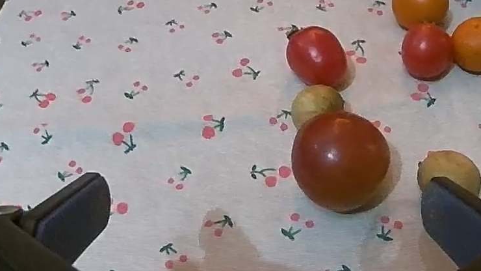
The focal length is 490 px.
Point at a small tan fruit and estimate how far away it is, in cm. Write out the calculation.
Location: (315, 101)
Endpoints: (291, 112), (338, 92)
Apparent span = √((338 − 291)² + (112 − 92)²) = 51 px
Real span ≈ 2.4 cm
Distance from the camera = focal length × real span / apparent span = 490 × 2.4 / 51 = 23.1 cm
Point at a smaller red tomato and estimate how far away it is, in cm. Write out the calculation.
Location: (427, 51)
Endpoints: (427, 23), (427, 79)
Apparent span = 79 − 23 = 56 px
Real span ≈ 3.0 cm
Distance from the camera = focal length × real span / apparent span = 490 × 3.0 / 56 = 26.2 cm
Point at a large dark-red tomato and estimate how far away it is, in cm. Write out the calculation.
Location: (340, 156)
Endpoints: (295, 138), (382, 182)
Apparent span = √((382 − 295)² + (182 − 138)²) = 97 px
Real span ≈ 4.1 cm
Distance from the camera = focal length × real span / apparent span = 490 × 4.1 / 97 = 20.7 cm
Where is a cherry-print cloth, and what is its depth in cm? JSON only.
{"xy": [131, 59], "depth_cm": 28.6}
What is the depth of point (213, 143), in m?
0.240
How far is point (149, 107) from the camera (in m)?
0.259
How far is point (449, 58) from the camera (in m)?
0.250
